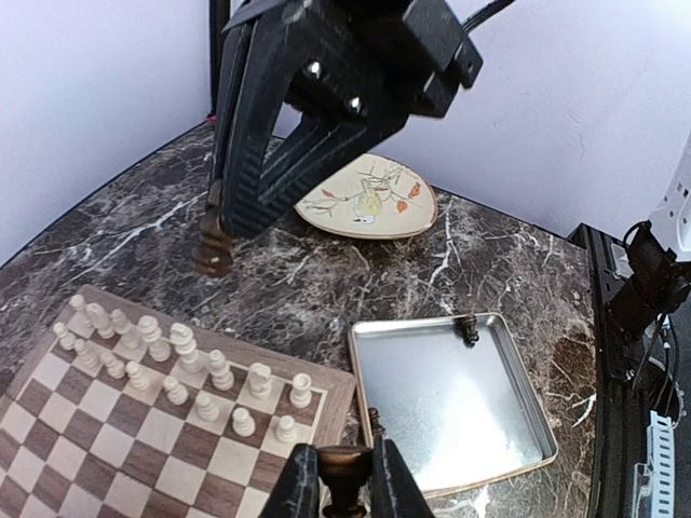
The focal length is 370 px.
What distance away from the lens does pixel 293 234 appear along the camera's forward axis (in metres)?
0.443

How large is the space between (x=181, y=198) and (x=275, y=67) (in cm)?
42.1

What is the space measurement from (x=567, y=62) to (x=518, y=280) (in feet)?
1.071

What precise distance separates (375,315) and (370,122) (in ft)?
0.864

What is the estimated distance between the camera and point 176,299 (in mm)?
356

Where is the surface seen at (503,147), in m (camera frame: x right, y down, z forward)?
(0.268, -0.181, 0.535)

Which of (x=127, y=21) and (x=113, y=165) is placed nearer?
(x=127, y=21)

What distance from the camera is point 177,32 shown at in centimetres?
51.7

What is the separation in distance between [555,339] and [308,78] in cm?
39.2

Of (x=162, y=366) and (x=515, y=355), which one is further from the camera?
(x=515, y=355)

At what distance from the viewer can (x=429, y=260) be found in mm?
435

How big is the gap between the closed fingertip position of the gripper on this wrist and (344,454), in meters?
0.011

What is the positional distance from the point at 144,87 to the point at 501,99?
0.569 metres

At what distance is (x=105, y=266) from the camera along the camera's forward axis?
0.373 m

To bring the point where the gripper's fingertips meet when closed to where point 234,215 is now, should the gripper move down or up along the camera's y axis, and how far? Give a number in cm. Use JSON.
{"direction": "up", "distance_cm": 7.0}

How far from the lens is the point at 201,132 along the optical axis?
616mm

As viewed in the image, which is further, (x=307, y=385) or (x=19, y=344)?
(x=19, y=344)

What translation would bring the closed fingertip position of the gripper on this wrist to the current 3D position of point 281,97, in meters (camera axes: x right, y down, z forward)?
(-0.020, -0.106, 0.017)

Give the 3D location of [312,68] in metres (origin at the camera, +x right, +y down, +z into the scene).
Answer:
(-0.008, -0.062, 0.109)

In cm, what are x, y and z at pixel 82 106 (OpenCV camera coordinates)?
(-36.4, -22.1, 41.4)

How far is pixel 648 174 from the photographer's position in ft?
1.444

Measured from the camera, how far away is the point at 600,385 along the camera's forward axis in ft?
1.056

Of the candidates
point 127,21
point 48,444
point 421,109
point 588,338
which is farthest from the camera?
point 127,21

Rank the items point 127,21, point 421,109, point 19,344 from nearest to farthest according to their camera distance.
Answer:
1. point 421,109
2. point 19,344
3. point 127,21

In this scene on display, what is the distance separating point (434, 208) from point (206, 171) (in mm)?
336

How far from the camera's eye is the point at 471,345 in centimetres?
35.1

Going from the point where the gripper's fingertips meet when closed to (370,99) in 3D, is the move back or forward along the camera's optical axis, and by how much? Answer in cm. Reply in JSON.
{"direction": "forward", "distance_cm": 3.2}
